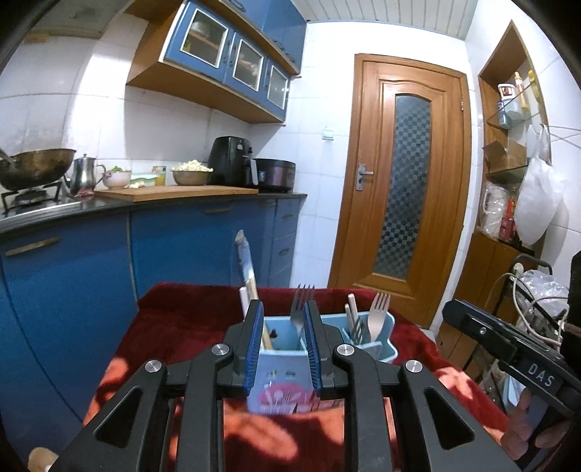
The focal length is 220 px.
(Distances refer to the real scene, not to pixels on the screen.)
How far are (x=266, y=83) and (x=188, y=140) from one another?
1.970 feet

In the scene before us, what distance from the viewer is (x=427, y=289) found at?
4.342ft

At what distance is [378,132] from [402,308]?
1237mm

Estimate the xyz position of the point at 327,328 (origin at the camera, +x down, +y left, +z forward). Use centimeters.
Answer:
(3.6, -1.9, 9.6)

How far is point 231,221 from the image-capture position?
0.891m

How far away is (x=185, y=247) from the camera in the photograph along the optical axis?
68.9cm

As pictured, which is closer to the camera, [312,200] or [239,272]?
[239,272]

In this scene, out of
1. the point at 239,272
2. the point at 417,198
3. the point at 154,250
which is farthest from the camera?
the point at 417,198

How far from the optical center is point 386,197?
1.334 m

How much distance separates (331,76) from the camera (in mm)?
1251

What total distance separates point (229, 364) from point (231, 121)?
64.79 inches

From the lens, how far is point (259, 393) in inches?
8.09

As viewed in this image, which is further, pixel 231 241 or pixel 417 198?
pixel 417 198

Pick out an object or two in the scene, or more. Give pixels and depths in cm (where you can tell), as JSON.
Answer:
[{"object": "utensil holder", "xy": [291, 367], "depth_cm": 19.7}, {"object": "side shelves", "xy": [512, 120]}, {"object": "pale fork", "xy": [378, 316], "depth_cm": 27.0}, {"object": "metal fork", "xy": [300, 305]}]

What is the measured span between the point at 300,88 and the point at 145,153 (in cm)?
118.3

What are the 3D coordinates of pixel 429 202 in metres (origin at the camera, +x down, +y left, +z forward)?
(-0.300, -0.928, 1.218)

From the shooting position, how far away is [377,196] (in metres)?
1.356

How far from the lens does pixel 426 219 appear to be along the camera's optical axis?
4.089 ft
